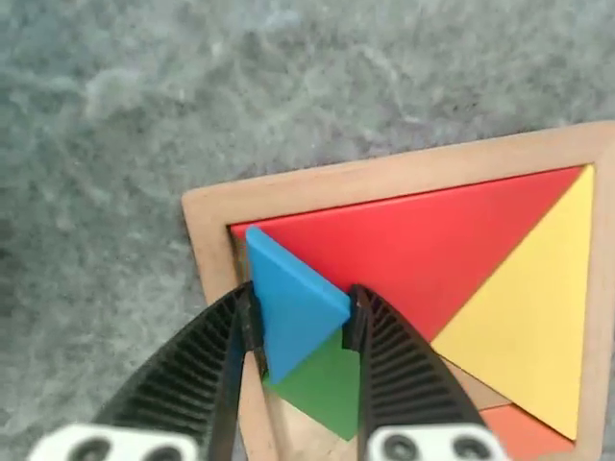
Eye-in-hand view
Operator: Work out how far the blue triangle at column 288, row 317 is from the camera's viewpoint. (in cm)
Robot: About 11.6 centimetres
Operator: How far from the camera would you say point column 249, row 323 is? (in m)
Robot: About 0.110 metres
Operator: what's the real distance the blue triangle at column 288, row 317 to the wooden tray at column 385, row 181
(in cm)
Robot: About 4.5 centimetres
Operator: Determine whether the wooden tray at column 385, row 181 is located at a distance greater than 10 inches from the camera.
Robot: No
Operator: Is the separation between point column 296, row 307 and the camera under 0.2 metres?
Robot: Yes
